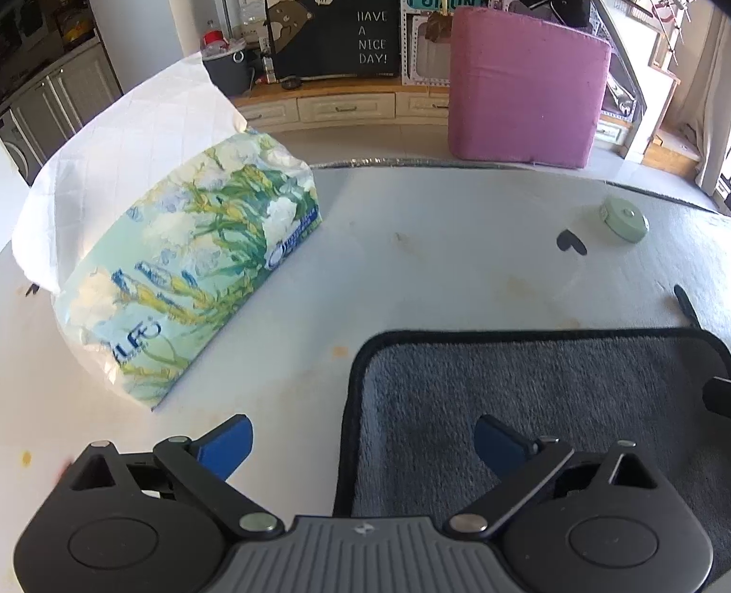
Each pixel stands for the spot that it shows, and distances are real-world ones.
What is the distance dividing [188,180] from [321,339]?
0.391 ft

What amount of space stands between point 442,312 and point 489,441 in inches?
4.00

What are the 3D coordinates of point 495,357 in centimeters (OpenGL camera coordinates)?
(7.0, -3.2, -18.2)

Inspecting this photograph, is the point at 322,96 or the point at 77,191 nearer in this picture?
the point at 77,191

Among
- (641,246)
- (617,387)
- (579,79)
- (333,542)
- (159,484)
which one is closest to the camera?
(333,542)

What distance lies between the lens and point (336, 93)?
1512 mm

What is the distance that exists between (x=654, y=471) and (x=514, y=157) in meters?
1.691

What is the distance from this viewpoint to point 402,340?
18.7 cm

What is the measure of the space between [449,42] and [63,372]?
167.5 cm

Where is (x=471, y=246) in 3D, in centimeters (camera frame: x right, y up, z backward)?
(7.4, 3.6, -24.0)

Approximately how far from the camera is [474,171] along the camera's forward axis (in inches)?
11.49

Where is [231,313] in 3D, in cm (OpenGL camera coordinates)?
(-8.0, -0.9, -20.4)

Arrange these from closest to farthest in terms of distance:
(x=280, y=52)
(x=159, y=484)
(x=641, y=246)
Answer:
(x=159, y=484) → (x=641, y=246) → (x=280, y=52)

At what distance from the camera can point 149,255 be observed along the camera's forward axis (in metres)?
0.153

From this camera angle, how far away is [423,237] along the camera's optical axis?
24.6cm

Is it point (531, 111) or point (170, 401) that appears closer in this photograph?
point (170, 401)

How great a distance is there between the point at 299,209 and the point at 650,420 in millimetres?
254

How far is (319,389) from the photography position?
7.29 inches

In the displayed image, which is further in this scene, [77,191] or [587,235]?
[587,235]

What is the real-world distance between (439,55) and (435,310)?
1.597 meters

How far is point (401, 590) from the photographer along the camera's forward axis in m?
0.039

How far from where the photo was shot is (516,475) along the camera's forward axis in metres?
0.072

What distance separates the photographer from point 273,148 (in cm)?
20.0
